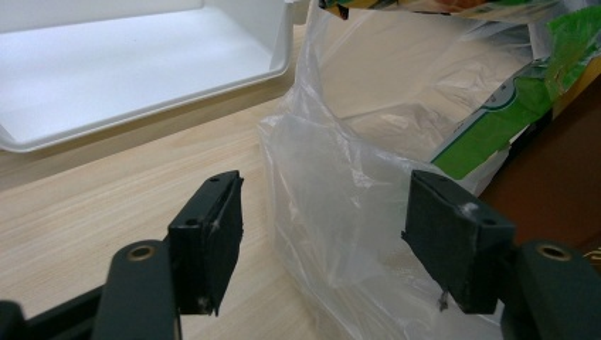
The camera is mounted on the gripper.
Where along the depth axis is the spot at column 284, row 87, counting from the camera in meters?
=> Approx. 0.322 meters
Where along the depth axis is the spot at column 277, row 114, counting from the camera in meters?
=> Approx. 0.282 meters
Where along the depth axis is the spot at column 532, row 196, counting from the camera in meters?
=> Approx. 0.150 meters
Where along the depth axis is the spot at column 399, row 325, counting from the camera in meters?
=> Approx. 0.173 meters
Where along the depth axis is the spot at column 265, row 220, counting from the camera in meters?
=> Approx. 0.215 meters
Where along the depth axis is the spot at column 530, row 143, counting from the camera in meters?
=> Approx. 0.151 meters
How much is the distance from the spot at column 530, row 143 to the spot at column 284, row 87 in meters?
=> Approx. 0.228 meters
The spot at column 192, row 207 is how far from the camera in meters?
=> Approx. 0.080 meters
